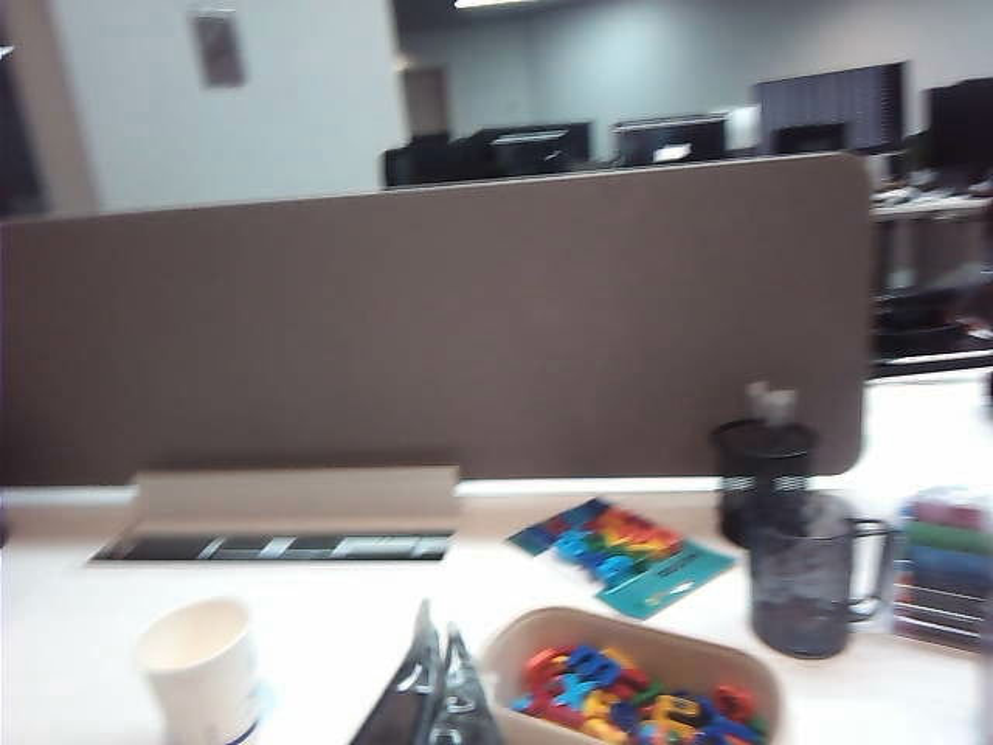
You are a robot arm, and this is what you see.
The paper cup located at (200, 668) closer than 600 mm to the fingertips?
Yes.
